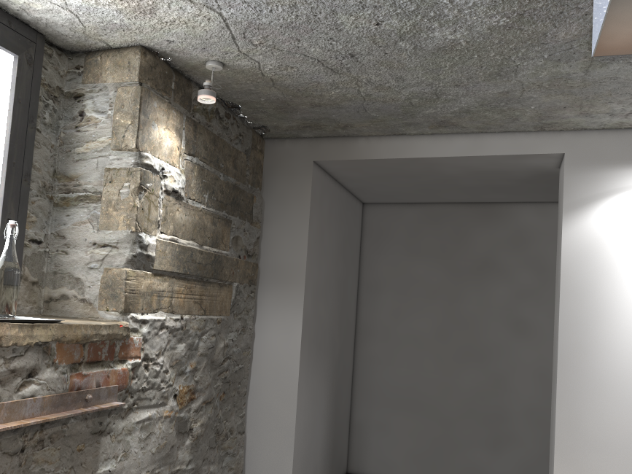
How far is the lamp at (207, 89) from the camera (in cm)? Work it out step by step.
Edge pixels: (214, 60), (205, 104)
Actual size ≈ 18.4 cm
Size in pixels = sqrt((214 - 205)^2 + (104 - 60)^2) = 45 px
Focal length ≈ 650 px
Depth = focal length * actual size / size in pixels = 650 * 18.4 / 45 = 265.8 cm
